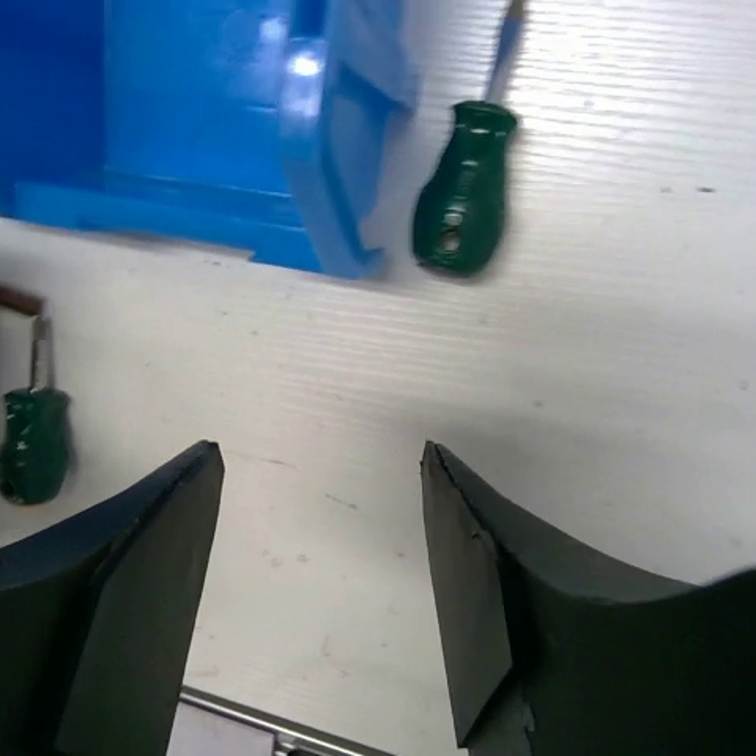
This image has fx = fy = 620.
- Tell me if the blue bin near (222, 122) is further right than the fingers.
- no
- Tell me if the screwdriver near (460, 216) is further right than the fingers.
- yes
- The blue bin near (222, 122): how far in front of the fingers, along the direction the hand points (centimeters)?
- 16.7 cm
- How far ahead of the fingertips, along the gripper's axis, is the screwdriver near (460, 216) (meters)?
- 0.099 m
